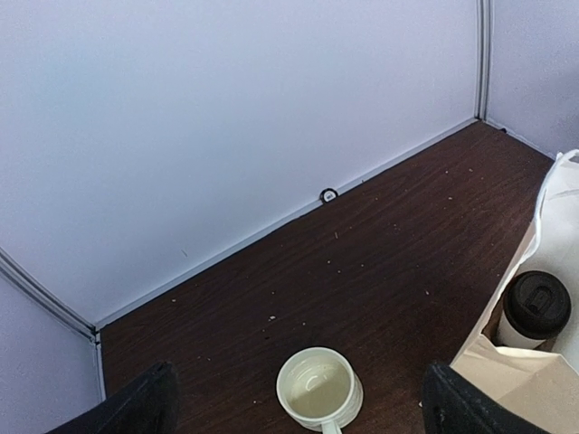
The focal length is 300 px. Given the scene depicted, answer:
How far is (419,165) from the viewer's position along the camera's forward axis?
0.650m

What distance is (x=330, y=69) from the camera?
1.661 feet

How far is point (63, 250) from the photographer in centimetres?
45.2

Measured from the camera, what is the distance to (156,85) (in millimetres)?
392

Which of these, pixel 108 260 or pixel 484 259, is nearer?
pixel 484 259

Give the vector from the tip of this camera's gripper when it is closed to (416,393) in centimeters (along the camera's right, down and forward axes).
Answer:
(15.7, 17.0, 24.9)

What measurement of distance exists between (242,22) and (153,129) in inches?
8.62

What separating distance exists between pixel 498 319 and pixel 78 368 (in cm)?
76.5

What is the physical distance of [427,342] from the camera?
1.274ft

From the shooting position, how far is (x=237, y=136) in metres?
0.506

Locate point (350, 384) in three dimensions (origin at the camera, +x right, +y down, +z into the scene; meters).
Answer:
(0.061, 0.181, 0.312)

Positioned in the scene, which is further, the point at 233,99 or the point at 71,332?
the point at 71,332

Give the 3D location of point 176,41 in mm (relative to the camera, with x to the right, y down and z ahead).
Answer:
(-178, -272, 367)

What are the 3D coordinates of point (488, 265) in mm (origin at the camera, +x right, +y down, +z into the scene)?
(321, 66, 439)

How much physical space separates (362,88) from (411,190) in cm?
23.3

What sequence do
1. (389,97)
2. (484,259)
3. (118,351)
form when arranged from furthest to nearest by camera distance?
1. (389,97)
2. (118,351)
3. (484,259)

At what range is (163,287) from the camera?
0.585m

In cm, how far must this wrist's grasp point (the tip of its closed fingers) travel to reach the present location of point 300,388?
30.3

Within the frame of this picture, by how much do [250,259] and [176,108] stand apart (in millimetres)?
309

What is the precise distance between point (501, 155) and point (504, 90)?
22.4 centimetres

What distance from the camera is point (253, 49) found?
0.427 m

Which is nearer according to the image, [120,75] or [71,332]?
[120,75]

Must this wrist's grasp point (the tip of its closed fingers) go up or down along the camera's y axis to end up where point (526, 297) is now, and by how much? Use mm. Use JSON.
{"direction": "down", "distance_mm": 27}

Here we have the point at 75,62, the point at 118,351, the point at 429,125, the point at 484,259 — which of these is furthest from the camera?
the point at 429,125

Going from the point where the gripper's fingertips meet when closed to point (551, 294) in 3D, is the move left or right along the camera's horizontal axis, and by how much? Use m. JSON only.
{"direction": "right", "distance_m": 0.289}

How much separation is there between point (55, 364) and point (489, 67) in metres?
1.233

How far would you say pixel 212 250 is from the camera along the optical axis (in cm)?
61.7
